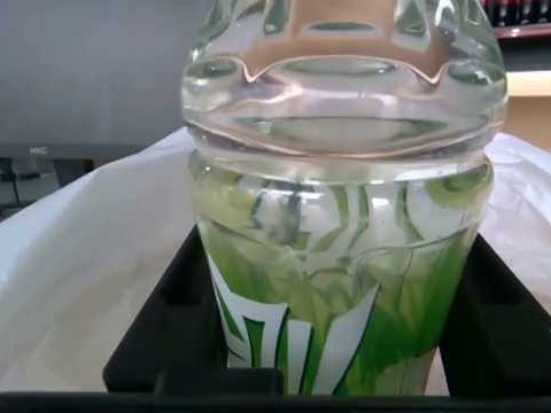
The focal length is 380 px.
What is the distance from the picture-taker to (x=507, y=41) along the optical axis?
149.8 cm

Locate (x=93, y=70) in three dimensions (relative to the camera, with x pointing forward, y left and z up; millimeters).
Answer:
(381, 176, 132)

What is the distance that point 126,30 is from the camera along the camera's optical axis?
370mm

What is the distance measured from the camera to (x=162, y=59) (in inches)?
14.30

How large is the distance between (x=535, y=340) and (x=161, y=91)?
0.36 m

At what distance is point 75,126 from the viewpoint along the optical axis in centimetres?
39.1

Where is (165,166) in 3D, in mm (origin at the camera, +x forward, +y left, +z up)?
(128, 36, 13)

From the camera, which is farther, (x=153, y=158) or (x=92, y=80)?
(x=92, y=80)

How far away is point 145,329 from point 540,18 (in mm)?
1767

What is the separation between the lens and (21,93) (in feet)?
1.32

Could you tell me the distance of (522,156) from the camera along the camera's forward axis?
0.19 metres

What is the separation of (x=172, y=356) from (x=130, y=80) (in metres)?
0.36

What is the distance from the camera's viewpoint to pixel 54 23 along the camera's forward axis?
388 millimetres

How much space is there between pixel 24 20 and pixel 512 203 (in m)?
0.46

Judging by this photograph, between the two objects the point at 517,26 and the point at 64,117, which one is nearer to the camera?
the point at 64,117

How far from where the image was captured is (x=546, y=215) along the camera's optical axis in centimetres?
17.9

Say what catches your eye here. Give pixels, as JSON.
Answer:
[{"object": "bottle", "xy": [335, 230]}, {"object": "shopping bag", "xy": [49, 275]}]

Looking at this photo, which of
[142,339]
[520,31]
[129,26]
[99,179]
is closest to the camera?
[142,339]
